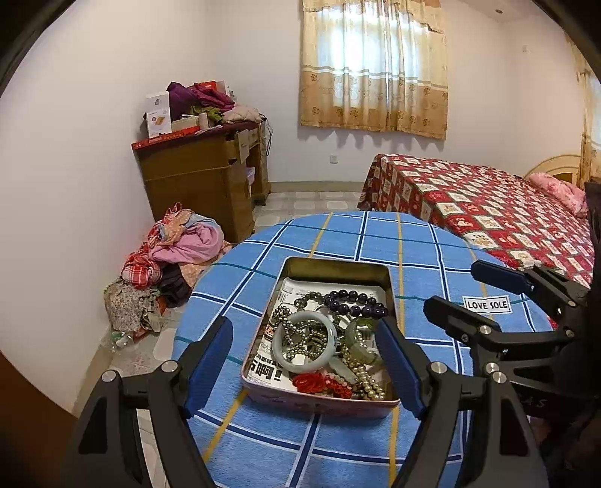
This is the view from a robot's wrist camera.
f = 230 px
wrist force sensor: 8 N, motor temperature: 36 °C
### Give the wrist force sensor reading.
8 N

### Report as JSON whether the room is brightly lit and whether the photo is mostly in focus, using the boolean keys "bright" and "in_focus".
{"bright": true, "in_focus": true}

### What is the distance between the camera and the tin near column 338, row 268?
33.0cm.

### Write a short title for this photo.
Gripper over a jewelry tin

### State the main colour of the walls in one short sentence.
The walls are white.

